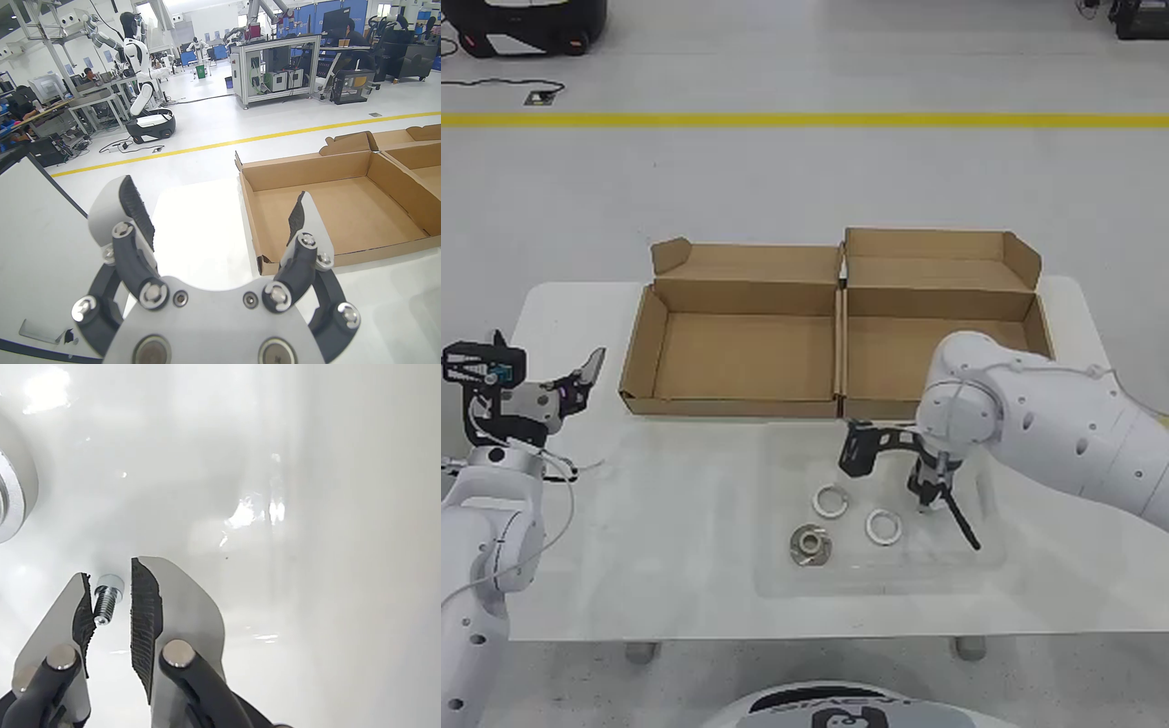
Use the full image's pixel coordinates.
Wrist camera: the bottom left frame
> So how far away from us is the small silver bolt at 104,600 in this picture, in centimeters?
12.1 cm.
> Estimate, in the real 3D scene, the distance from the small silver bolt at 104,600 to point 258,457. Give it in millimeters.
78 mm.
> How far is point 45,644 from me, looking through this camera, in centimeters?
8.1 cm.
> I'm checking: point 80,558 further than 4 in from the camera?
Yes.
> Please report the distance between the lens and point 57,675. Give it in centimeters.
7.0 cm.
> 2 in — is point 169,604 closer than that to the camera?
No.
